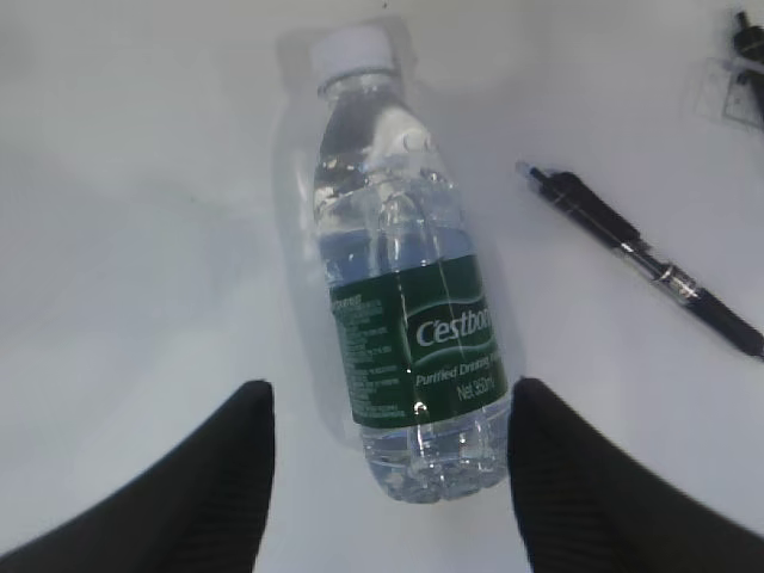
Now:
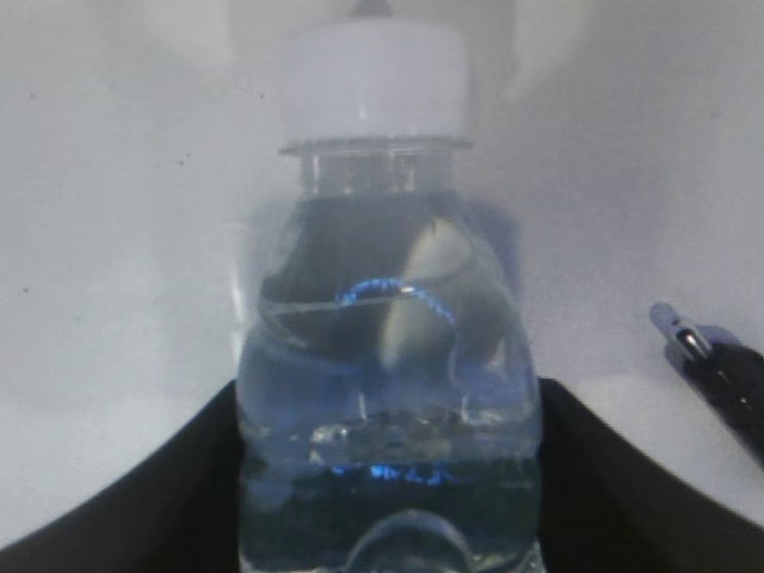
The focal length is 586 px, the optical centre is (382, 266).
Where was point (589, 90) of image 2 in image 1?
[457, 60]
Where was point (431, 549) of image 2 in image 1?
[413, 217]
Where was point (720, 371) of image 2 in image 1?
[555, 186]
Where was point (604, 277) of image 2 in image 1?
[487, 151]
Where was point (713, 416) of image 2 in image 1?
[563, 218]
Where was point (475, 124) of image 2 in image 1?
[405, 84]
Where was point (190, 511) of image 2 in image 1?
on the gripper
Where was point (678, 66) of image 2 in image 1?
[497, 43]
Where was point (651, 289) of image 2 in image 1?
[512, 154]
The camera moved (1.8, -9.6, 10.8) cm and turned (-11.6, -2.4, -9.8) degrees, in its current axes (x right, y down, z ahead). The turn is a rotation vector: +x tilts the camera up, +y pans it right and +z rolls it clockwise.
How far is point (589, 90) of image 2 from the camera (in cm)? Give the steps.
Same point in image 1: (457, 60)
Lens distortion: small
With the camera's turn undone = (457, 60) rotated by (11.6, 2.4, 9.8) degrees = (539, -67)
Shift in y = -67 - 90 = -157 px
Pixels from centre = -67 - 266 = -333 px
Depth = (focal length × move down - pixels from centre × move ahead) / shift = (586 × (-9.6) - (-333) × 10.8) / (-157) = (-5625.6 - (-3596.4)) / (-157) = -2029.2 / (-157) = 12.9 cm
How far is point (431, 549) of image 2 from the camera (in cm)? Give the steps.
Same point in image 1: (413, 217)
Lens distortion: small
With the camera's turn undone = (413, 217) rotated by (11.6, 2.4, 9.8) degrees = (458, 102)
Shift in y = 102 - 549 = -447 px
Pixels from centre = 102 - 266 = -164 px
Depth = (focal length × move down - pixels from centre × move ahead) / shift = (586 × (-9.6) - (-164) × 10.8) / (-447) = (-5625.6 - (-1771.2)) / (-447) = -3854.4 / (-447) = 8.6 cm
